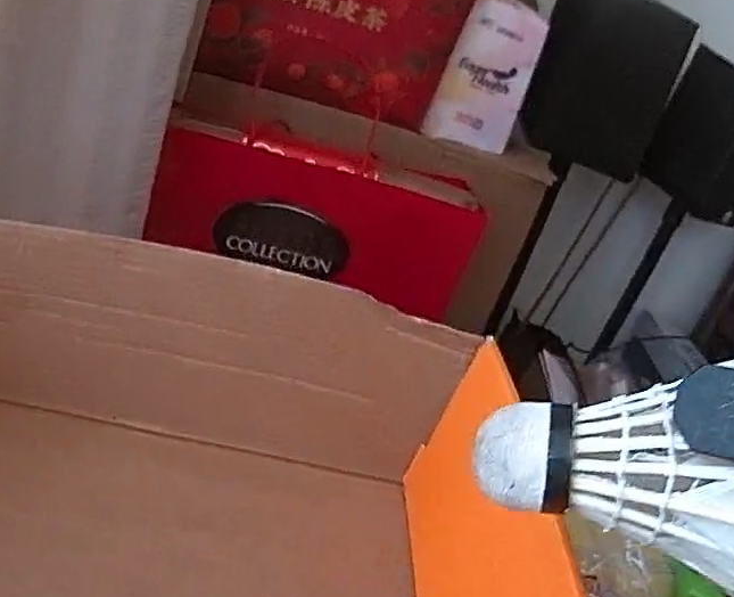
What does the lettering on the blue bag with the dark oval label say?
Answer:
The bag with the dark oval label is red, not blue, and its lettering says "COLLECTION".
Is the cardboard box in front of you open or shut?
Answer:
The cardboard box is open at the top.
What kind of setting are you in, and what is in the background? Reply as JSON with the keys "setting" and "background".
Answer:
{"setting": "indoors, in a cluttered area", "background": ["red bags or boxes", "pale pink and white package", "black panels on stands", "pale curtain-like fabric"]}
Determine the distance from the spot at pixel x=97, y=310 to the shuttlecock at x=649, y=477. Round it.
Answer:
~24 cm
